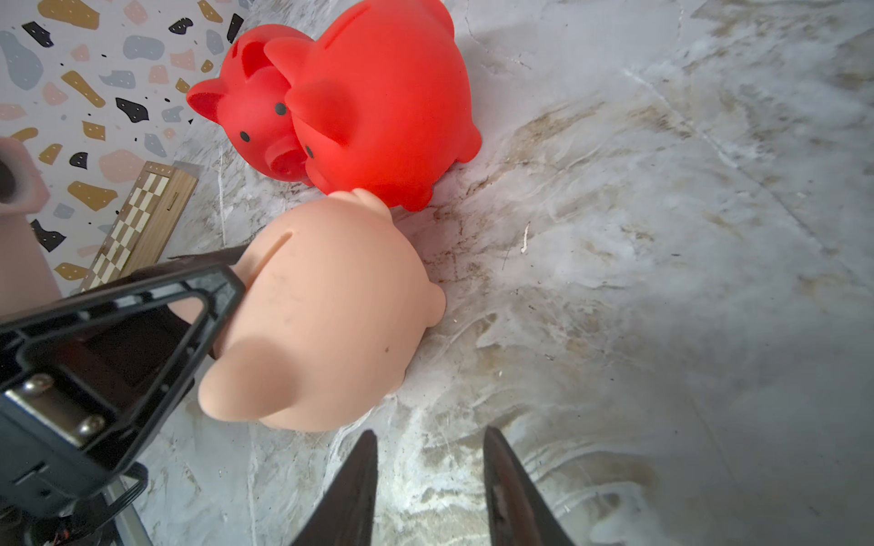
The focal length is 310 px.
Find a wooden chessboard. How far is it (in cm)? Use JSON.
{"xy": [132, 249], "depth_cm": 40.2}
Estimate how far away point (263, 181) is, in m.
0.354
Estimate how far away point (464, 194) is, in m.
0.220
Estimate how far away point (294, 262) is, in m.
0.126
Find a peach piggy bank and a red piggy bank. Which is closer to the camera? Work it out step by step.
Peach piggy bank: at (341, 304), depth ~ 12.5 cm
Red piggy bank: at (378, 97), depth ~ 16.0 cm
Compare the depths: 12.5 < 16.0
Closer: peach piggy bank
